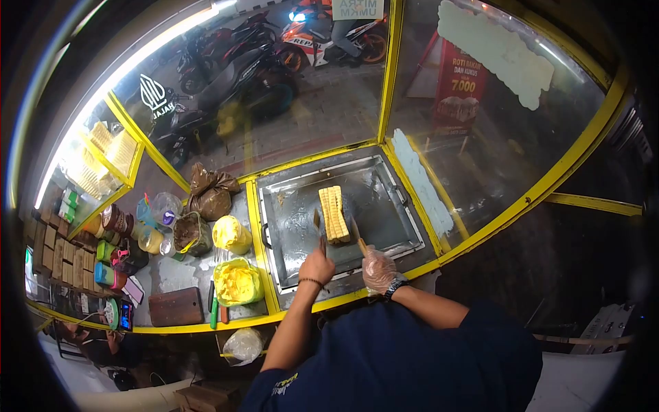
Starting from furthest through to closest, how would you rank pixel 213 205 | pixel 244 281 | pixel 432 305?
pixel 213 205 > pixel 244 281 > pixel 432 305

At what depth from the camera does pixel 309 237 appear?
0.740m

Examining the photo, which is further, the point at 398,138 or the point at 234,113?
the point at 234,113

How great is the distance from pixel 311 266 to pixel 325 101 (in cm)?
231.3

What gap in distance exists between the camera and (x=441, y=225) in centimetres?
62.3

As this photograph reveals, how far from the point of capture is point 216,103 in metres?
1.510

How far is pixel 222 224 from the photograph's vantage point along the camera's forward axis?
639 mm

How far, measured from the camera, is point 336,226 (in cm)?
67.5

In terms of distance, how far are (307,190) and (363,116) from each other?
1.679 metres

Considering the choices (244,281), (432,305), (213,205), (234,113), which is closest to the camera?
(432,305)

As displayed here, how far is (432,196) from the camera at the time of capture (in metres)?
0.635

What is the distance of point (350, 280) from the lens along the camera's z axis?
65.5cm

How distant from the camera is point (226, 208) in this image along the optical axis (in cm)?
76.2

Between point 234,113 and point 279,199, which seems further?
point 234,113

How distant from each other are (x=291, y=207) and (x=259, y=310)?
1.300 feet

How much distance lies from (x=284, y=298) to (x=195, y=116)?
6.530ft

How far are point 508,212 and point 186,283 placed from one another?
1.045 meters

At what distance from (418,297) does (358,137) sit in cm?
181.5

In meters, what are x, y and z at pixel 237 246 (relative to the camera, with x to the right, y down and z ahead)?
(-0.328, 0.121, 0.642)

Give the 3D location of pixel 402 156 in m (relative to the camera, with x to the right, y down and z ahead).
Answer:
(0.254, -0.207, 0.767)

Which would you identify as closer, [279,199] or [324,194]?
[324,194]

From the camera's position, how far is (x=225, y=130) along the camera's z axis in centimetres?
88.6

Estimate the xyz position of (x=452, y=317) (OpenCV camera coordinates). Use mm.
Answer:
(237, 218, 343)
